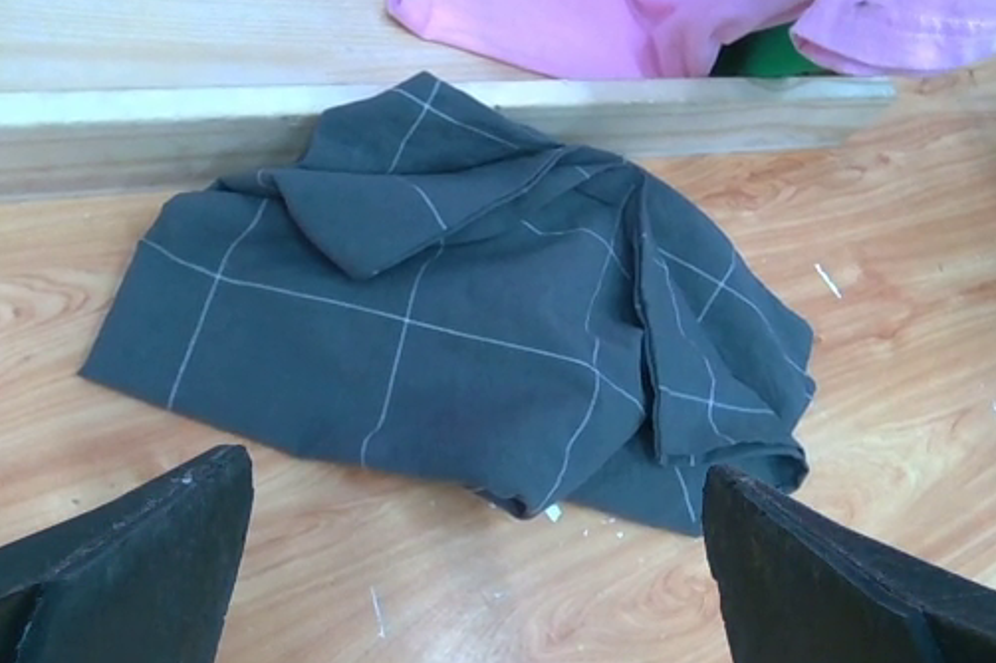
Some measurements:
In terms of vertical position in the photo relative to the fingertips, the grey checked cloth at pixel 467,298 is further up.
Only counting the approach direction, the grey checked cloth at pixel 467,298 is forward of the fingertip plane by 16.5 cm.
